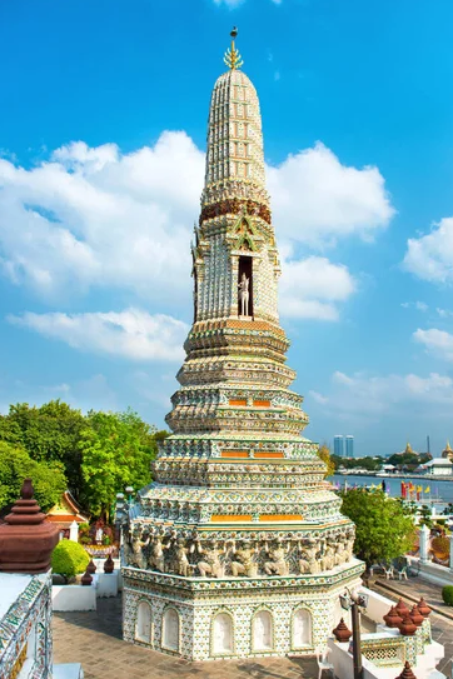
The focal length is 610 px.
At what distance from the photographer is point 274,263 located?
21.5 m

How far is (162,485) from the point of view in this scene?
17.0 m

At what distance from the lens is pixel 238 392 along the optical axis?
17621 millimetres

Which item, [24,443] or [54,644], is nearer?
[54,644]

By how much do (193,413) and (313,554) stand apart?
5.12 meters

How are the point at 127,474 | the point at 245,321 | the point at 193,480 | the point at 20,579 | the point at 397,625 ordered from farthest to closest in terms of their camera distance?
the point at 127,474
the point at 245,321
the point at 193,480
the point at 397,625
the point at 20,579

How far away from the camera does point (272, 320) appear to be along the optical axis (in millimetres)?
20332

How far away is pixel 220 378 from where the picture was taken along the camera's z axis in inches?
719

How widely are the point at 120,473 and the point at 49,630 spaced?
2929 centimetres

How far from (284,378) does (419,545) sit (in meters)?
12.9

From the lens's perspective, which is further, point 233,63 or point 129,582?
point 233,63

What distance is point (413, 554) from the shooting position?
28411 millimetres

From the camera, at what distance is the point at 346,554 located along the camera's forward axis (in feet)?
56.0

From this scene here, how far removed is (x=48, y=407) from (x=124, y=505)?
26790 millimetres

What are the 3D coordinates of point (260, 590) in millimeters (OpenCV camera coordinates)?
(831, 6077, 14714)

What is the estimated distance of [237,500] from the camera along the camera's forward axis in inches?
608

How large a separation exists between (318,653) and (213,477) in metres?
4.91

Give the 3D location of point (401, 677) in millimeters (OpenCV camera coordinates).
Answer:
(3080, 5961, 10714)

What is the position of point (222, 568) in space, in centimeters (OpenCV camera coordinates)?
(-11, 554, 1474)

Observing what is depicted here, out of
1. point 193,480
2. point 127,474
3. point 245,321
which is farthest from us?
point 127,474

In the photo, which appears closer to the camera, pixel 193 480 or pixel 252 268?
pixel 193 480

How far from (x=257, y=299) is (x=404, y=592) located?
12273 millimetres

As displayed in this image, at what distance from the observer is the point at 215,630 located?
14.5 meters
